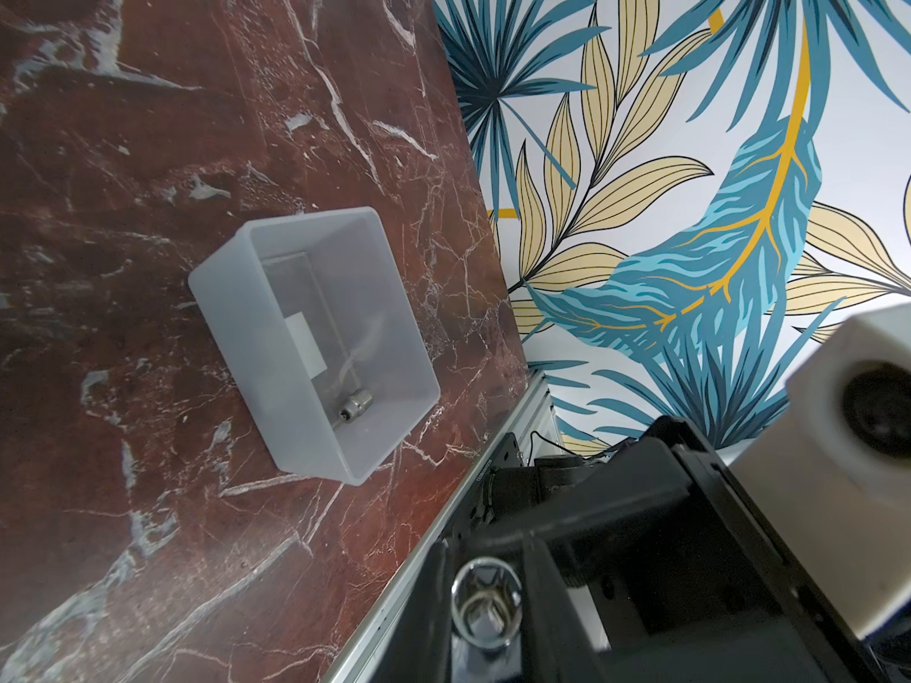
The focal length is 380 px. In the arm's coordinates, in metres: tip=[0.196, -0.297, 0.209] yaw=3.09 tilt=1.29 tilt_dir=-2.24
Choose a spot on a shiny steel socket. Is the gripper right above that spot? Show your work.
Shiny steel socket: pixel (484, 599)
Where the gripper would land: (106, 545)
Error right in the picture ≈ -0.020 m (measured in the arm's xy plane; from this camera angle, the point appears right of the landing spot)
Error up in the picture ≈ -0.005 m
Picture right, in the arm's axes = (cos(yaw), sin(yaw)) = (cos(3.09), sin(3.09)) = (-0.999, 0.052)
Picture up, in the arm's axes = (-sin(yaw), cos(yaw)) = (-0.052, -0.999)
Move = error right * picture right + error up * picture up = -0.020 * (-0.999, 0.052) + (-0.005) * (-0.052, -0.999) = (0.020, 0.004) m
Goal = tip + move = (0.196, -0.297) + (0.020, 0.004) = (0.216, -0.293) m
Distance to move = sqrt(0.020^2 + 0.004^2) = 0.02040 m
Lined up (within 0.02 m)? 0.02040 >= 0.02, so no
